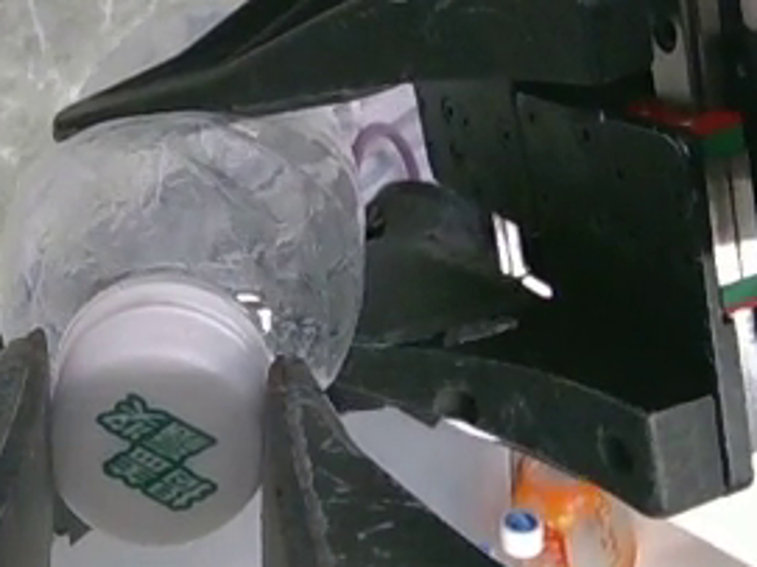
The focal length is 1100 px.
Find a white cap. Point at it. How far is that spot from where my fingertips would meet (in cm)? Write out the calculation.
Where the fingertips would meet: at (173, 360), depth ~ 14.9 cm
White cap: at (160, 370), depth ~ 13.3 cm
Forward = object depth - fingertip depth = 13.3 - 14.9 = -1.6 cm
Right of the fingertips ~ -0.1 cm
Down from the fingertips ~ -0.1 cm
Distance = sqrt(forward**2 + right**2 + down**2) = sqrt((-1.6)**2 + (-0.1)**2 + (-0.1)**2) = 1.6 cm
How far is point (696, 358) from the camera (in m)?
0.17
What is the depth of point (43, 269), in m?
0.17
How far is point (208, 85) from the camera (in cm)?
19.6
